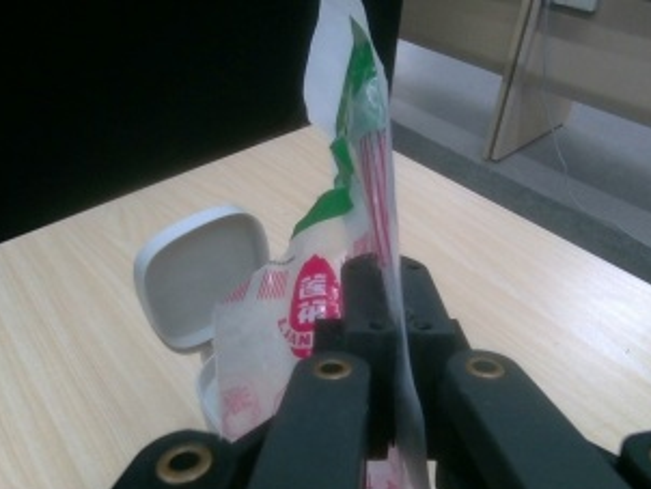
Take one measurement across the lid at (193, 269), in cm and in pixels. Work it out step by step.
True size ≈ 7.4 cm
Edges: (152, 327), (237, 210)
Size in the image = √((237 - 152)² + (327 - 210)²) = 145 px
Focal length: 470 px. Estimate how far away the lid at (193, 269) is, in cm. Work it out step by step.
Depth = focal length × true size / size in the image = 470 × 7.4 / 145 = 24.0 cm
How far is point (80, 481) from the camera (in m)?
0.311
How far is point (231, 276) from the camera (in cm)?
26.7
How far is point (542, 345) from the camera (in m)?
0.402
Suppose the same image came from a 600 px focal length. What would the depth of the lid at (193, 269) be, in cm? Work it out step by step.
Depth = focal length × true size / size in the image = 600 × 7.4 / 145 = 30.6 cm
